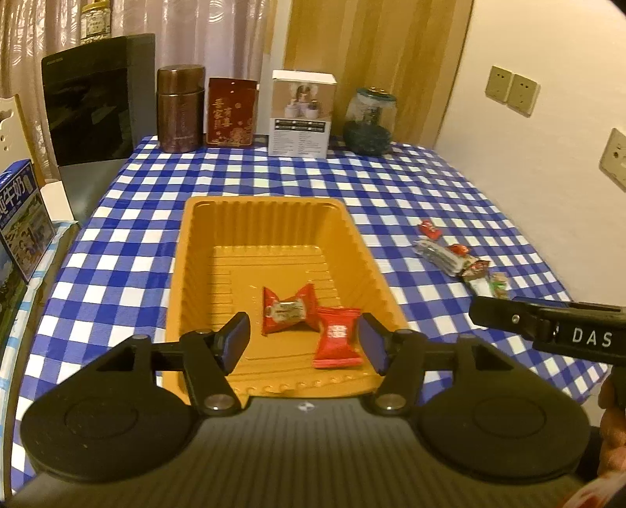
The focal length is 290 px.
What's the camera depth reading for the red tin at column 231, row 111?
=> 578 mm.
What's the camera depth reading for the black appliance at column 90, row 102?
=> 589 mm.
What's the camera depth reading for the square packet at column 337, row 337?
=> 280 mm.
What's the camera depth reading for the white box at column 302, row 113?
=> 576 mm.
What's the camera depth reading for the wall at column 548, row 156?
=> 441 mm.
